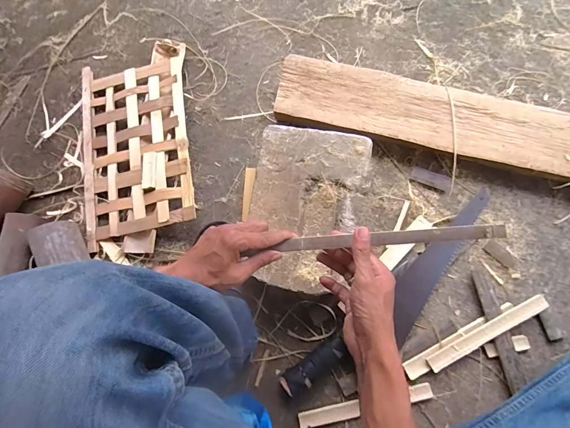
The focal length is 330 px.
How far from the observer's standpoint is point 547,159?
610 millimetres

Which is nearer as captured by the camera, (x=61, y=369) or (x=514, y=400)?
(x=61, y=369)

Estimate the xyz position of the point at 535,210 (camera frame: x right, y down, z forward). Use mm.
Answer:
(483, -7, 646)

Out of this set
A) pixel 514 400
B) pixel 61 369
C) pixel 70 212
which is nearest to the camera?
pixel 61 369

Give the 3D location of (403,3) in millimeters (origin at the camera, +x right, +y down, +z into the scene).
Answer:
(269, -475, 757)

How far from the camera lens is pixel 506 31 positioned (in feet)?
2.396

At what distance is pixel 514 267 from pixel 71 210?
86.5cm

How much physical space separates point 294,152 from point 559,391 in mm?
522

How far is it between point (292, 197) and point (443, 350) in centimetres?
37.1

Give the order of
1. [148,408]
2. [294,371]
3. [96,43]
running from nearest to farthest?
[148,408], [294,371], [96,43]

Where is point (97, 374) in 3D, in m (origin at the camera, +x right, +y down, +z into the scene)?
(-0.088, 0.075, 0.156)

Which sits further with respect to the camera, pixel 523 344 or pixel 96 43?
pixel 96 43

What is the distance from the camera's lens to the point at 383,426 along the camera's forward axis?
1.049 feet

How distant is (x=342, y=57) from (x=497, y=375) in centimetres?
68.9

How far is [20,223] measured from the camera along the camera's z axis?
2.072 feet

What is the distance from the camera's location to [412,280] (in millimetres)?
597

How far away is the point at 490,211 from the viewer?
2.122ft

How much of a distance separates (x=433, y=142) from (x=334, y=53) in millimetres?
298

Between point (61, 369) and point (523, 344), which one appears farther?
point (523, 344)

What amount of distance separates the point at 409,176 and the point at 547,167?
237mm

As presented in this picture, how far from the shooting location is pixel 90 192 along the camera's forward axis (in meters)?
0.676

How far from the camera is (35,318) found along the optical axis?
156 mm

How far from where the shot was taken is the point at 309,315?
0.611 m
